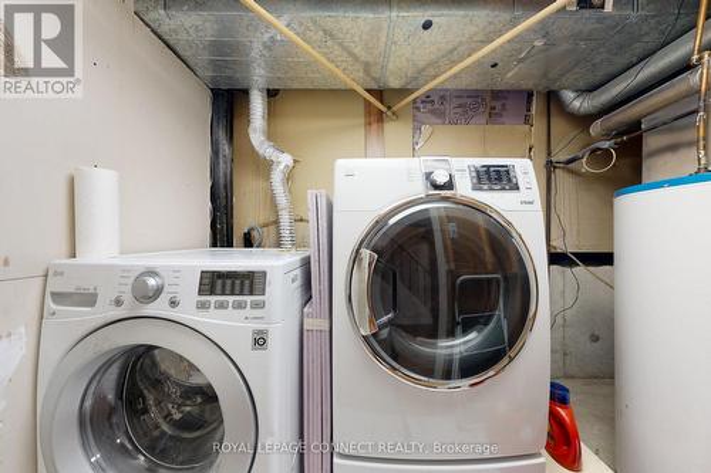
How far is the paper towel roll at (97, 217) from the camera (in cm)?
98.5
